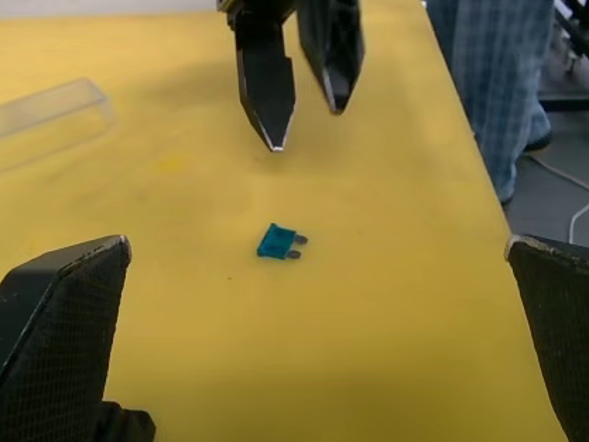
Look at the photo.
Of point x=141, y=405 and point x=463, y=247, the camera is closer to point x=141, y=405.
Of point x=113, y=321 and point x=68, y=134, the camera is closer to point x=113, y=321.
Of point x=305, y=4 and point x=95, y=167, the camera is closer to point x=305, y=4.
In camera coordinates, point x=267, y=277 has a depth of twenty-three centimetres.
